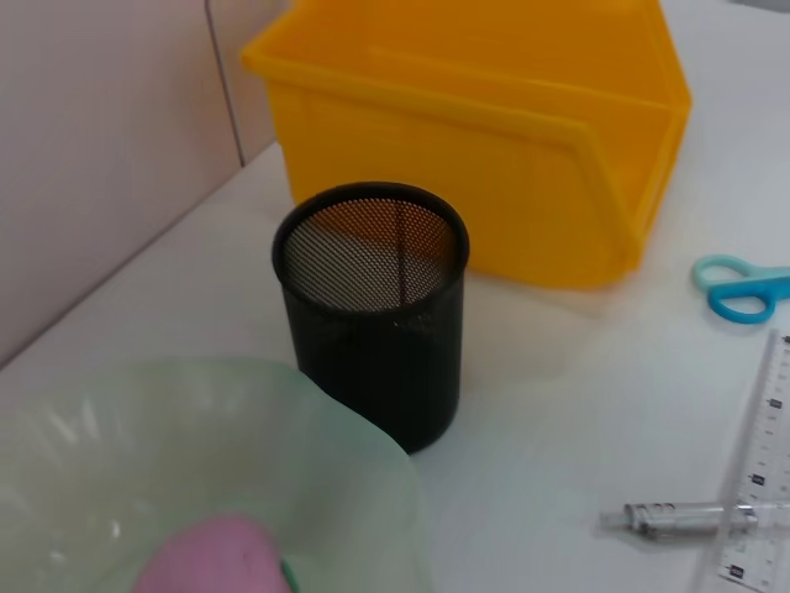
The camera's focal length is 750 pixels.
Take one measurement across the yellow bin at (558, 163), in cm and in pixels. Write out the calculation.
True size ~ 22.7 cm
Edge pixels: (282, 143), (679, 143)
Size in the image = 679 - 282 = 397 px
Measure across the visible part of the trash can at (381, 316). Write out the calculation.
True size ~ 7.5 cm
Edge pixels: (286, 310), (461, 322)
Size in the image = sqrt((461 - 286)**2 + (322 - 310)**2) = 175 px
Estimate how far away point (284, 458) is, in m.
0.33
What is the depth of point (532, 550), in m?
0.33
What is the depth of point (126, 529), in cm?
33.8
